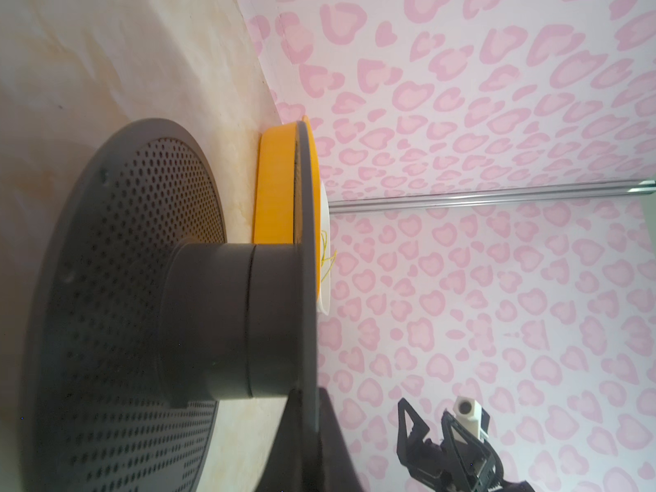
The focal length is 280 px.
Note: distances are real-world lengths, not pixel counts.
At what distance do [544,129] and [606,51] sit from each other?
0.170 m

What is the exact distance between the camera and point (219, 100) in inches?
10.34

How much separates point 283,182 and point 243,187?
5.1cm

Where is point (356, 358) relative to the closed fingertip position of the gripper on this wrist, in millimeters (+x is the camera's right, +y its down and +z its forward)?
(88, 262, 734)

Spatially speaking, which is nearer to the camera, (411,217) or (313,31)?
(313,31)

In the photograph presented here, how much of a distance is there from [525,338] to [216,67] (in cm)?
93.8

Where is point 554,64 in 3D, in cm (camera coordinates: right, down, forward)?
(37.1, -28.0, 48.8)

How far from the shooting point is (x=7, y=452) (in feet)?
0.297

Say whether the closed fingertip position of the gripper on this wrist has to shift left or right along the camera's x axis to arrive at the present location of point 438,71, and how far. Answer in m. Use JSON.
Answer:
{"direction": "right", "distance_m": 0.193}

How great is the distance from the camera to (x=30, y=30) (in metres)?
0.103

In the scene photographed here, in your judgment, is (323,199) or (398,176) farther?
(398,176)

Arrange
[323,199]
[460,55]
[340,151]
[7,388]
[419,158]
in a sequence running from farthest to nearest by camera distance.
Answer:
[419,158] > [340,151] > [323,199] > [460,55] > [7,388]

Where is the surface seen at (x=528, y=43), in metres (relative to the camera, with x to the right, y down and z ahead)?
(0.305, -0.290, 0.450)

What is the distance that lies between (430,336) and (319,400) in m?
0.830

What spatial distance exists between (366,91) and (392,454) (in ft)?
2.743

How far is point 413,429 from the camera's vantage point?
452 millimetres

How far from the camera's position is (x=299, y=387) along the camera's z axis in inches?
3.39

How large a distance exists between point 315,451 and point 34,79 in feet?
0.543

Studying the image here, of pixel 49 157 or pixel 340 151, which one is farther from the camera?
pixel 340 151

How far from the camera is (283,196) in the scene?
1.096 ft

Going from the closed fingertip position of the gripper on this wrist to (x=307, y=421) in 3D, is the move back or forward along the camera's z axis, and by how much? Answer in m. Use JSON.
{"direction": "back", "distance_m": 0.024}

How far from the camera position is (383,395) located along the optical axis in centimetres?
79.8

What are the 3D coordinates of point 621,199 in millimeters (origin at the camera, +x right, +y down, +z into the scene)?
(840, -126, 867)

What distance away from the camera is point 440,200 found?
88.8 cm

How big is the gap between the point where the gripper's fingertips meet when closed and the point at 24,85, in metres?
0.158

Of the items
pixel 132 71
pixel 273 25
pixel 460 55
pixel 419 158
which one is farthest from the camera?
pixel 419 158

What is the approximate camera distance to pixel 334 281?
88.7cm
